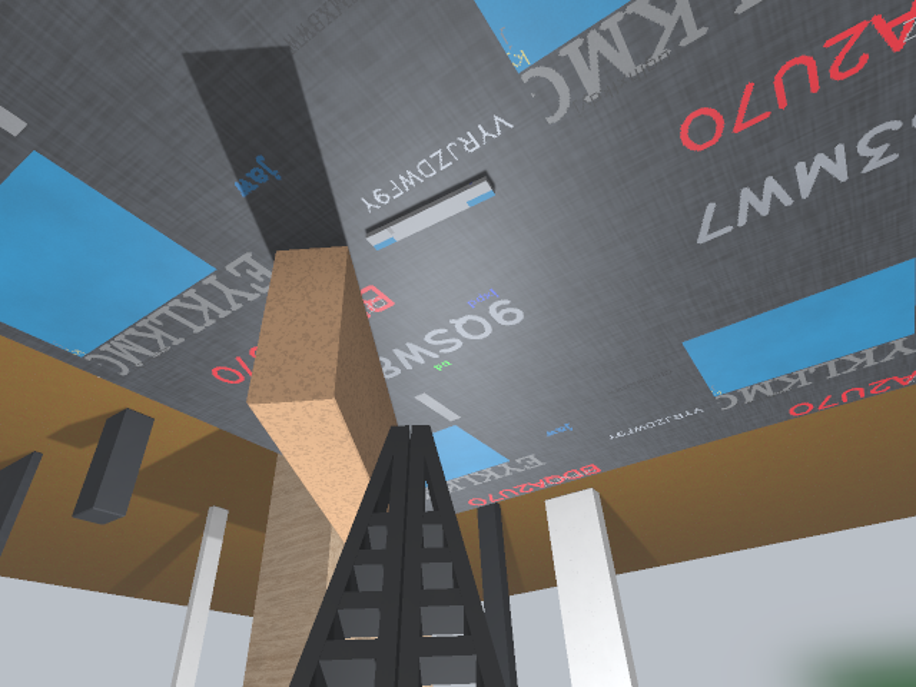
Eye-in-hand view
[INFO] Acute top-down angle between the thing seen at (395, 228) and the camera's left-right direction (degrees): 29
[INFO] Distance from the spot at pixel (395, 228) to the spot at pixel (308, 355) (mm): 76
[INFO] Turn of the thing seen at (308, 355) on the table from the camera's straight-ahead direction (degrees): 0
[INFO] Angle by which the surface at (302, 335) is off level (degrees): 90
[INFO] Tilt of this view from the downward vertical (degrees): 54
